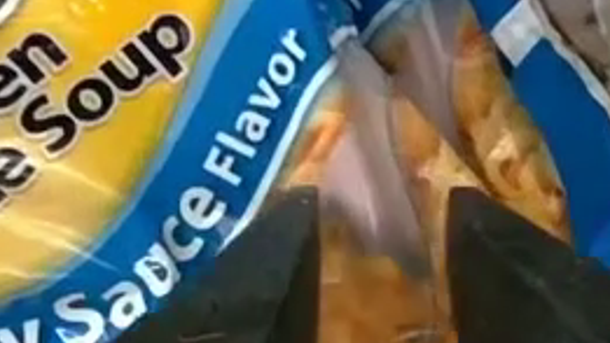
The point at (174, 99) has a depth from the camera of 4 inches.
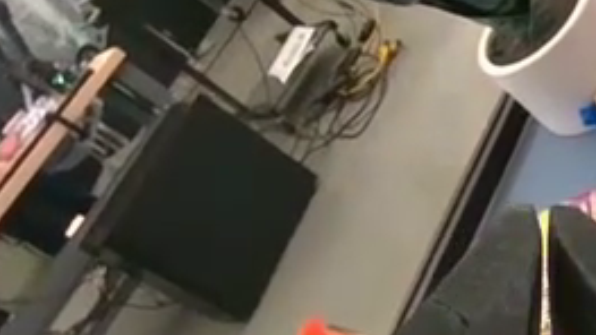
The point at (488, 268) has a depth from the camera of 3 inches.
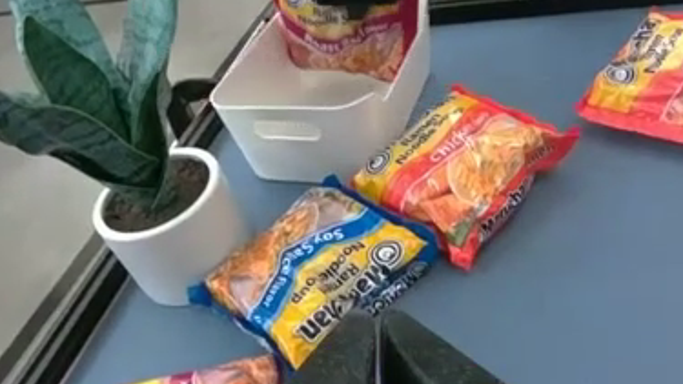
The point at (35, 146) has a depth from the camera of 12 inches.
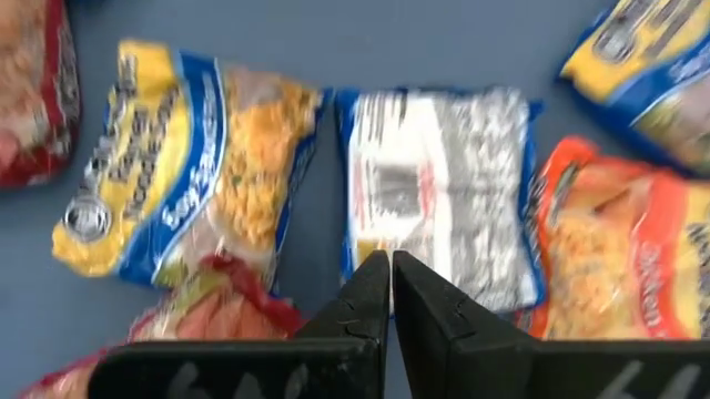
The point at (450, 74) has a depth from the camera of 9 inches.
